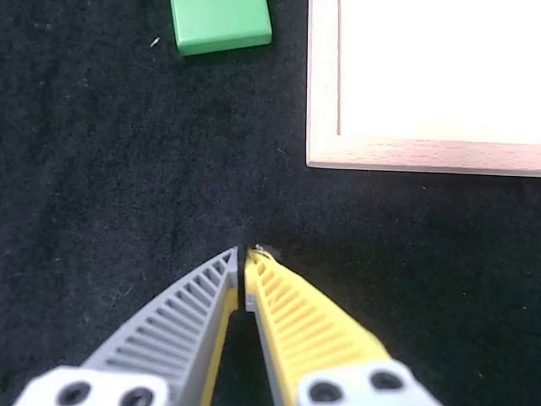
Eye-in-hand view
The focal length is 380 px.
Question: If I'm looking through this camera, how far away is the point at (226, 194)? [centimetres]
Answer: 14.1

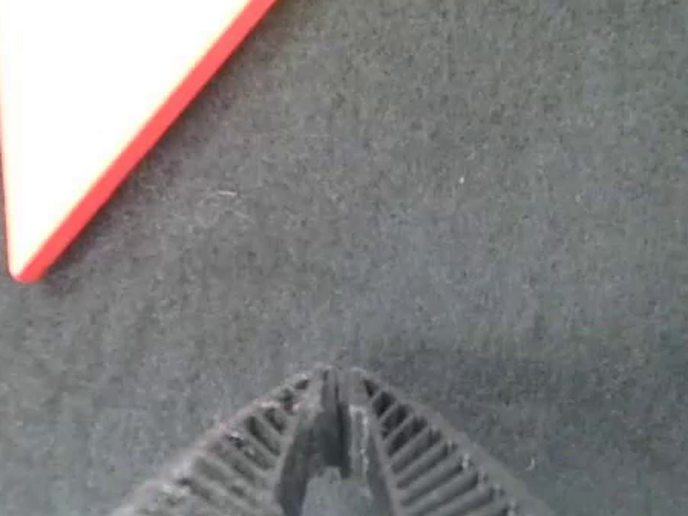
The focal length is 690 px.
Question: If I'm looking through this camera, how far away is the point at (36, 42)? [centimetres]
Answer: 13.9

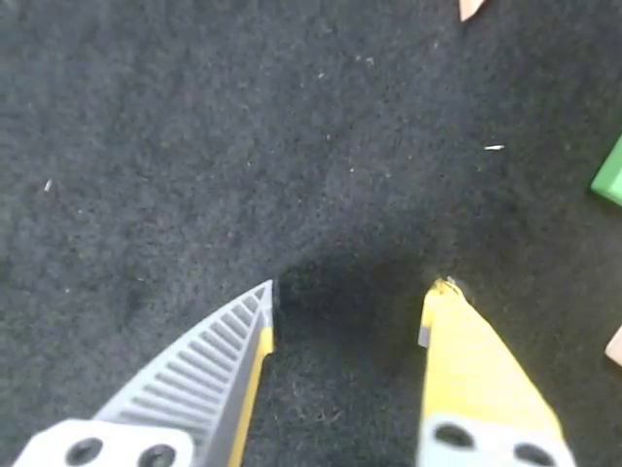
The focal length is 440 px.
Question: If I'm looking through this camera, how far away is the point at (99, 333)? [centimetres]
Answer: 13.5

